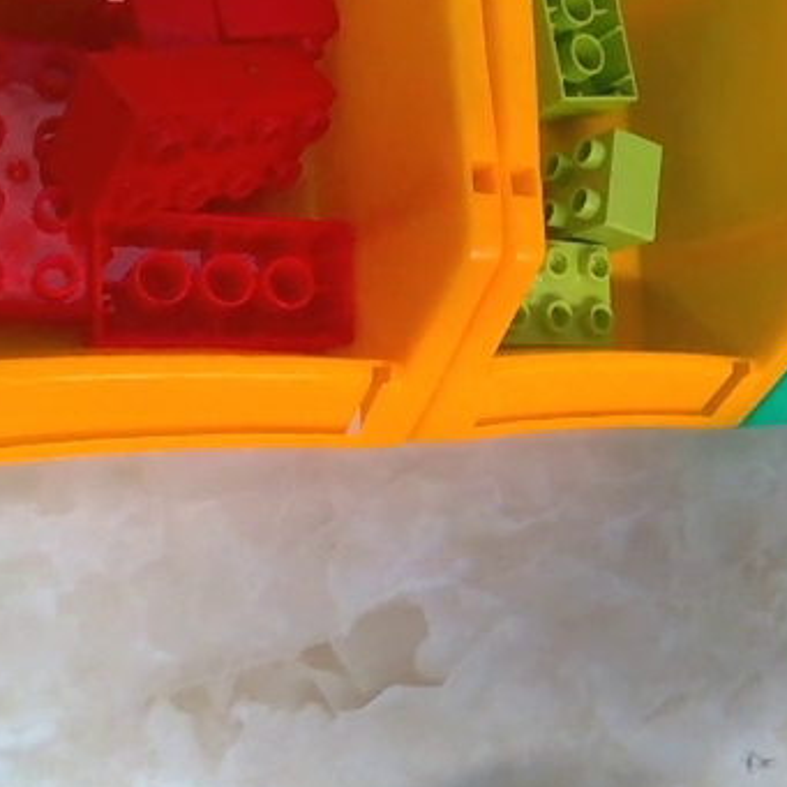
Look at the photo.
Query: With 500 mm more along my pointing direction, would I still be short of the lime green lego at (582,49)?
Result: Nope
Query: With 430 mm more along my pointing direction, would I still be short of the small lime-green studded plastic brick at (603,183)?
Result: Nope
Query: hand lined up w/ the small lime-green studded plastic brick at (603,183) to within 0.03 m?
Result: Nope
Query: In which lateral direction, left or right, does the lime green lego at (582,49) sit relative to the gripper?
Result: Easy: right.
